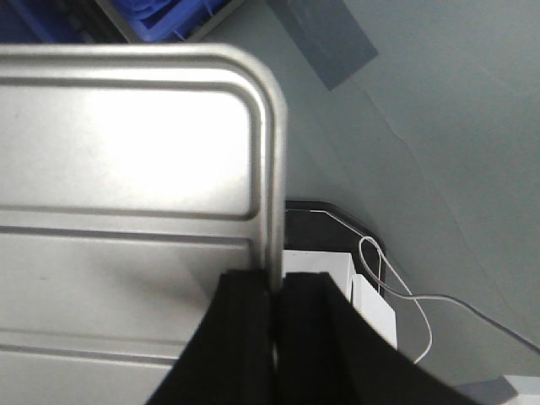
Question: Not the pixel distance, the real one: how far is the surface at (132,245) from the surface at (382,94)? Use cm.
Answer: about 87 centimeters

Question: how far apart the surface at (225,35) and the surface at (453,20)
Use cm.
Answer: about 56 centimeters

Question: Guess how far the surface at (210,64) is from the lens. Use cm.
Answer: about 11 centimeters

Question: How far is the surface at (132,245) from me, looking through this camera? Use cm.
Answer: about 12 centimeters

Question: Can you see whether the surface at (498,72) or the surface at (148,322) is farther from the camera?
Answer: the surface at (498,72)

Question: In terms of distance from the camera, does the surface at (225,35) exceed the surface at (453,20)? Write 1 for yes and 0 for no.
Answer: 1

Question: What's the length of the vector from the surface at (210,64) to the surface at (498,72)? Use cm.
Answer: about 99 centimeters

